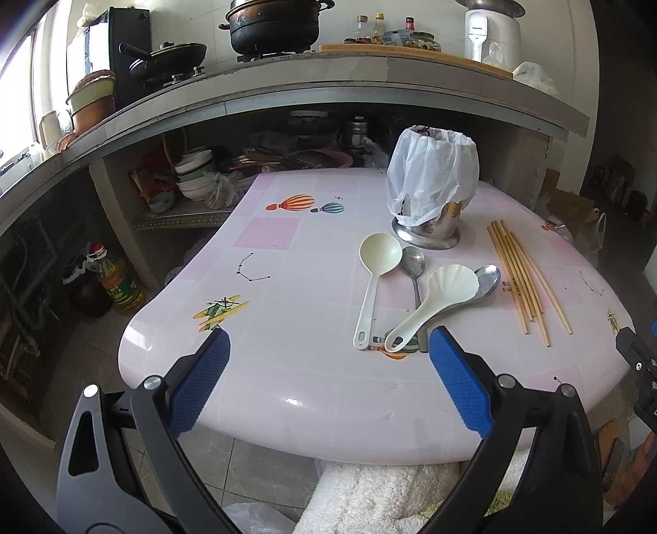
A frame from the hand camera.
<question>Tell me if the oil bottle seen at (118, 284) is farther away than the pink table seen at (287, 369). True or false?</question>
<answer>true</answer>
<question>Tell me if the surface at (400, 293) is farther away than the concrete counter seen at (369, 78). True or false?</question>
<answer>false</answer>
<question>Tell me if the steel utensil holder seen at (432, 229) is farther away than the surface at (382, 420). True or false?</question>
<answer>true</answer>
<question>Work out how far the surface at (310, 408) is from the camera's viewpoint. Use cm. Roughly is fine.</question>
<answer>Close to 19 cm.</answer>
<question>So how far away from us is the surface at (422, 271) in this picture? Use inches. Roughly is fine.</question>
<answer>Roughly 13 in from the viewpoint.</answer>
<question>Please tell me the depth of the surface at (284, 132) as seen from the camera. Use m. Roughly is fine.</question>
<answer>That's 0.87 m.</answer>
